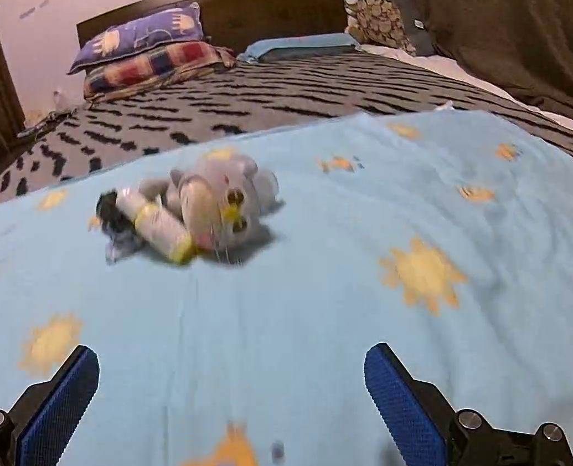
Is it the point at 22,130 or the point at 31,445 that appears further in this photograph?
the point at 22,130

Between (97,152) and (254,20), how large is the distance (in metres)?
1.350

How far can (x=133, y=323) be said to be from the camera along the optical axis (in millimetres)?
225

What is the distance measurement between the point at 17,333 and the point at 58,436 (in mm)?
240

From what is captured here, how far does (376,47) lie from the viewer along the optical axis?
152.0 cm

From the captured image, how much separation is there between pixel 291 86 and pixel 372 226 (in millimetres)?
722

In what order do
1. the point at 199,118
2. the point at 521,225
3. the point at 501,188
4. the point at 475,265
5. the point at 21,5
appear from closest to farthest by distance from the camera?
the point at 475,265 → the point at 521,225 → the point at 501,188 → the point at 199,118 → the point at 21,5

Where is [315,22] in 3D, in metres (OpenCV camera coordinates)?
(0.208, -1.160, 1.632)

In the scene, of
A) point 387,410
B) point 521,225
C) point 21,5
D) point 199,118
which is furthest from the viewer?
point 21,5

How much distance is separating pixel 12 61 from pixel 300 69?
5.772 feet

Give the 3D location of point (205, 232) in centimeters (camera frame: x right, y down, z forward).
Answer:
(-6.4, -0.1, 26.3)

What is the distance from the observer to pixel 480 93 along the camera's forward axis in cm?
73.4

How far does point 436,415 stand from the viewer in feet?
0.231

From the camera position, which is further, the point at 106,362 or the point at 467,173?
the point at 467,173

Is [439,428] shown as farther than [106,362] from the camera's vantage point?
No

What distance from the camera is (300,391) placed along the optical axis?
16.5 cm

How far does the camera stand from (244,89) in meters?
0.918

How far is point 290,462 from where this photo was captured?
0.135 meters

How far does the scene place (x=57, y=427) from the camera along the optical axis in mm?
63

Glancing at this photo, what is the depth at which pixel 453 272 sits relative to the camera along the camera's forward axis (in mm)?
216

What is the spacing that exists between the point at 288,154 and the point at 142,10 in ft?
5.450

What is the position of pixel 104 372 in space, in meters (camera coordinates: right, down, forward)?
(-0.117, 0.092, 0.187)

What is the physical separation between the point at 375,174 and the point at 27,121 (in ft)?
7.018
